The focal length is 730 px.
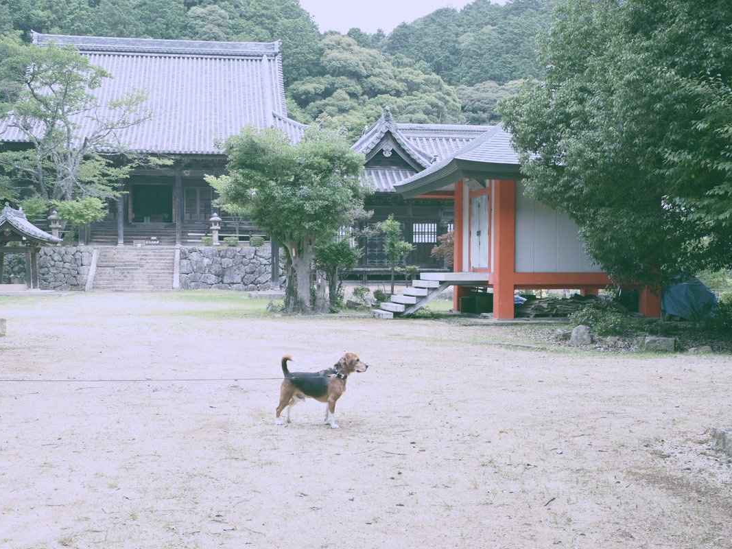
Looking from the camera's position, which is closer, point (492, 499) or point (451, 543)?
point (451, 543)

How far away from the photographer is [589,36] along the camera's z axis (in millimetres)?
11866

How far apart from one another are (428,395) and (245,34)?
44.8 m

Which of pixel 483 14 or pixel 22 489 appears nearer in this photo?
pixel 22 489

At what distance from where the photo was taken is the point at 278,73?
35684 mm

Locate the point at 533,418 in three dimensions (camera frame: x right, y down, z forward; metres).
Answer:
(1.33, 1.15, 5.85)

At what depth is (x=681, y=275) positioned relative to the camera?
556 inches

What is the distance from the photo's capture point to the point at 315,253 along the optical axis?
1733 cm

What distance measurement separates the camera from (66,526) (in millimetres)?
3401

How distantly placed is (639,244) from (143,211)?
25273 mm

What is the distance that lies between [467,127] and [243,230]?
1026cm

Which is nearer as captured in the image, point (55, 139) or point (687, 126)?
point (687, 126)

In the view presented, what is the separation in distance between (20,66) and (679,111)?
2347 centimetres

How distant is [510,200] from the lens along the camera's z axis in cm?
1601

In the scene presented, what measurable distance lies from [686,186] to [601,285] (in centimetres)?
764

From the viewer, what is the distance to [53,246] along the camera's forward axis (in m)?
26.2

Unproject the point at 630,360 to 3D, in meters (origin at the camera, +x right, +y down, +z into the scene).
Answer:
(3.44, 1.12, 9.55)

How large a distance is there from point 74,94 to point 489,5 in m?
41.6

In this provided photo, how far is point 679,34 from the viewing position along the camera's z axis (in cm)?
944

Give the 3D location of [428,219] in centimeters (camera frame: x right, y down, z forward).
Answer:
(236, -206, 2773)

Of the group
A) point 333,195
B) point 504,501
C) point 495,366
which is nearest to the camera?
point 504,501

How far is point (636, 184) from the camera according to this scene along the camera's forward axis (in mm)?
10675

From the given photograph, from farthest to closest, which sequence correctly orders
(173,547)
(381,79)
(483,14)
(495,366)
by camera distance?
(483,14)
(381,79)
(495,366)
(173,547)
